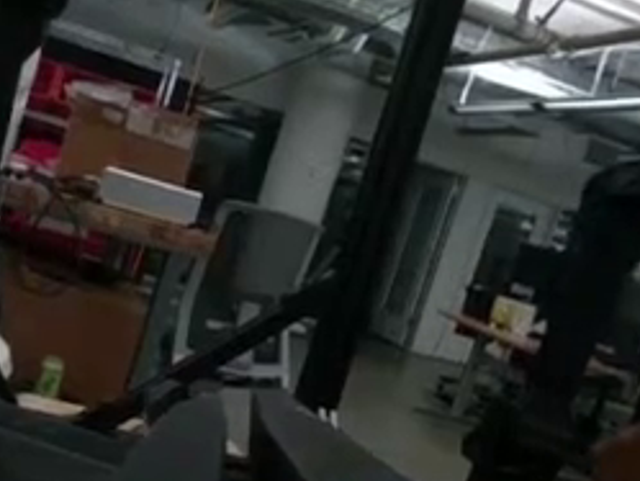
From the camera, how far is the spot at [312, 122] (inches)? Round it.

about 206in

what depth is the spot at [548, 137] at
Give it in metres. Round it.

about 5.47m

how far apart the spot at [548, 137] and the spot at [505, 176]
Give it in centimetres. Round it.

about 36cm

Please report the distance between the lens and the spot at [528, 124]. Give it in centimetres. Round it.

about 546cm

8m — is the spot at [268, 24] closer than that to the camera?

yep

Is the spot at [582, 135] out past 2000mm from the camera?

yep

